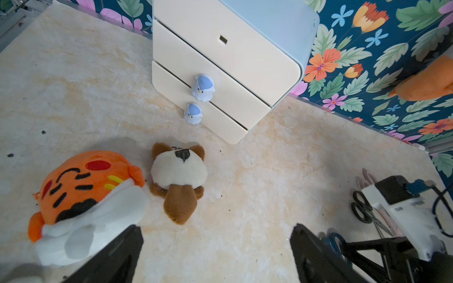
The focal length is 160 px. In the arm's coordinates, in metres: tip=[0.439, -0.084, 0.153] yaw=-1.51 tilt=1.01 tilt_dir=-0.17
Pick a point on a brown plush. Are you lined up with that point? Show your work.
Brown plush: at (179, 176)
Going straight down, the gripper lands at: (183, 233)
Gap right in the image ~ -0.017 m
Gap up in the image ~ 0.059 m
Image right, in the arm's axes = (cos(yaw), sin(yaw)) = (cos(-1.51), sin(-1.51)) = (0.061, -0.998)
Image up, in the arm's axes = (-sin(yaw), cos(yaw)) = (0.998, 0.061)
Move = gap right * image right + gap up * image up = -0.017 * (0.061, -0.998) + 0.059 * (0.998, 0.061) = (0.058, 0.021) m
New position = tip + move = (0.439, -0.084) + (0.058, 0.021) = (0.497, -0.063) m
Distance to move = sqrt(0.058**2 + 0.021**2) = 0.062 m
Lined up (within 0.02 m)? 0.062 >= 0.02, so no
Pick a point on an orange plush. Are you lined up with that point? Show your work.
Orange plush: at (85, 188)
Going straight down, the gripper lands at: (183, 233)
Gap right in the image ~ -0.101 m
Gap up in the image ~ 0.033 m
Image right, in the arm's axes = (cos(yaw), sin(yaw)) = (cos(-1.51), sin(-1.51)) = (0.061, -0.998)
Image up, in the arm's axes = (-sin(yaw), cos(yaw)) = (0.998, 0.061)
Move = gap right * image right + gap up * image up = -0.101 * (0.061, -0.998) + 0.033 * (0.998, 0.061) = (0.027, 0.103) m
New position = tip + move = (0.439, -0.084) + (0.027, 0.103) = (0.466, 0.019) m
Distance to move = sqrt(0.027**2 + 0.103**2) = 0.106 m
Lined up (within 0.02 m)? 0.106 >= 0.02, so no
